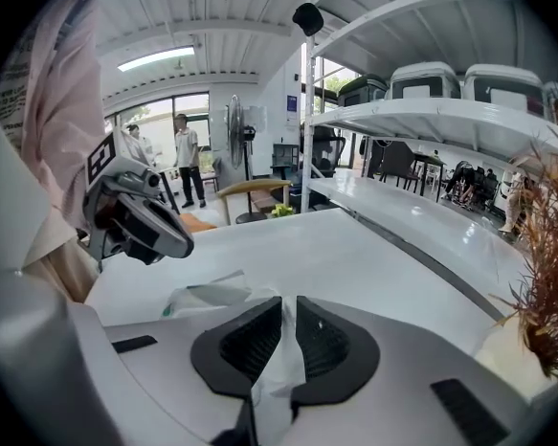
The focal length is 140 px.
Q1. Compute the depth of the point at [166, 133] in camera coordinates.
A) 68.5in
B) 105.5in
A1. B) 105.5in

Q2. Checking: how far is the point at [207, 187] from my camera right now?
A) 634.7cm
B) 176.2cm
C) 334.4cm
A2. C) 334.4cm

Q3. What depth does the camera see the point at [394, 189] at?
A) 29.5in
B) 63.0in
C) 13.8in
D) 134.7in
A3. A) 29.5in

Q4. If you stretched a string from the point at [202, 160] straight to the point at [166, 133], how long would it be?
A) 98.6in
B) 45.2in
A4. B) 45.2in

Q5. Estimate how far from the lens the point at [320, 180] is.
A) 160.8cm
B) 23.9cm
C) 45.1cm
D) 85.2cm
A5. D) 85.2cm

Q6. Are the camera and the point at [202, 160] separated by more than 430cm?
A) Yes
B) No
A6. B) No

